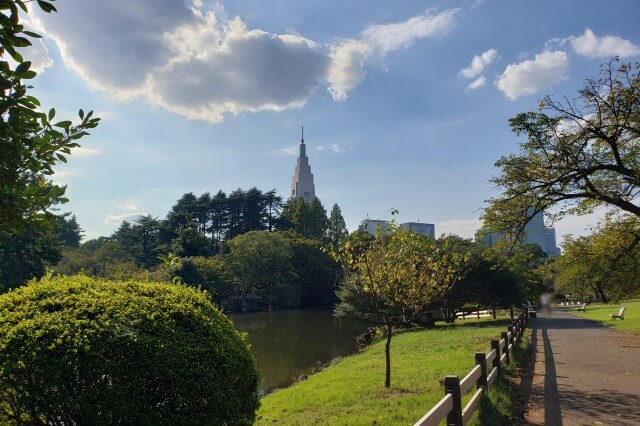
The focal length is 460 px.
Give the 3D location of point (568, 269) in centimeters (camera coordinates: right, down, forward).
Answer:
(1064, 242, 1988)

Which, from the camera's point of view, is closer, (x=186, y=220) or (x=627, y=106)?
(x=627, y=106)

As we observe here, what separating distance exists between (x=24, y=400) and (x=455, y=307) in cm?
3336

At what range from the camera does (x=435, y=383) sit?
10.8 meters

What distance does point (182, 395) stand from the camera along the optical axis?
456 cm

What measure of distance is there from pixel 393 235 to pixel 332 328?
31.3 m

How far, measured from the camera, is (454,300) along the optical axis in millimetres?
33812

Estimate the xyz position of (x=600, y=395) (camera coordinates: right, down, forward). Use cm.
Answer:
(566, 368, 937)

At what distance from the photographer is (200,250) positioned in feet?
201

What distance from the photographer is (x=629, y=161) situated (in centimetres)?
1491

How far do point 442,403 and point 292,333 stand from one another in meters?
33.2

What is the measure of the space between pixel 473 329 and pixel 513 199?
14035 millimetres

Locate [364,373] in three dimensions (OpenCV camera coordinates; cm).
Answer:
(131, 472, 1363)

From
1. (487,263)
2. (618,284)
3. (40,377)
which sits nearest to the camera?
(40,377)

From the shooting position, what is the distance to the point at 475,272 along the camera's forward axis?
33.4 metres

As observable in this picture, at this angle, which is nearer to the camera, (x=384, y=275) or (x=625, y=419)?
(x=625, y=419)

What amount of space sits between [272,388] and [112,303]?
1505 cm

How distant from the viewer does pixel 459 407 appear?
6.11 m

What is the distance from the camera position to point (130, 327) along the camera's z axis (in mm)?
4543

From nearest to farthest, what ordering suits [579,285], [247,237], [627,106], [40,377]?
[40,377] → [627,106] → [579,285] → [247,237]

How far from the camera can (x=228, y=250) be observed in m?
70.8

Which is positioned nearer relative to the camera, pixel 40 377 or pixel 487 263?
pixel 40 377

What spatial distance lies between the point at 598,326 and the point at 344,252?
2270 centimetres
